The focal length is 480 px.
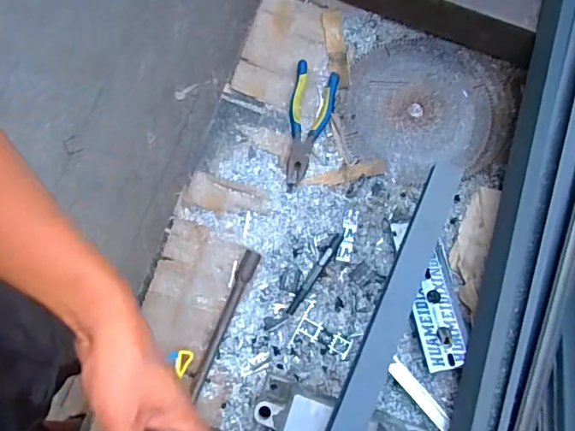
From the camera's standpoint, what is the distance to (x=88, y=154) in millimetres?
1452

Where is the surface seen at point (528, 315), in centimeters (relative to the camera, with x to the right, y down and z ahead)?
(31.1, 13.0, 62.5)

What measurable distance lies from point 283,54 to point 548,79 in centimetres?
38.6

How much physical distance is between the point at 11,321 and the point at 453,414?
559mm

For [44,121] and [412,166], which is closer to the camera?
[412,166]

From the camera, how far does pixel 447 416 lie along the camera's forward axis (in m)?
0.633

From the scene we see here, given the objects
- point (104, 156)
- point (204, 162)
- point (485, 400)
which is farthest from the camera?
point (104, 156)

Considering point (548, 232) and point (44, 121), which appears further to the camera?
point (44, 121)

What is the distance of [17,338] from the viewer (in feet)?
1.847

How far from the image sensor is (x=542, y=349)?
2.019ft

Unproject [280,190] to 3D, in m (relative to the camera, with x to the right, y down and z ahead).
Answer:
(-0.011, -0.037, 0.719)

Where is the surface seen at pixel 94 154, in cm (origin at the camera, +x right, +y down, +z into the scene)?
(-57.9, -18.4, 145.2)

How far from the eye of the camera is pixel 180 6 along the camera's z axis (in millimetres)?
1579

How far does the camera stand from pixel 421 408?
2.089ft

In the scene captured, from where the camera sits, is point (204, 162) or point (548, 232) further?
point (204, 162)

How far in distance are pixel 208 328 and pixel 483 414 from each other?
373mm

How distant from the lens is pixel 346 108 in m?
0.752

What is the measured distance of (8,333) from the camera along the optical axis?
1.828 feet

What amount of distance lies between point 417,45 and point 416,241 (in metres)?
0.354

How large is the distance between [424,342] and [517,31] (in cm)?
47.3

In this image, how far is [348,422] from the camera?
55.3 centimetres

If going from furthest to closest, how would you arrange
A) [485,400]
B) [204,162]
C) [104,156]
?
1. [104,156]
2. [204,162]
3. [485,400]

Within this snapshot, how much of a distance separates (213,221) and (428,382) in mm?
370
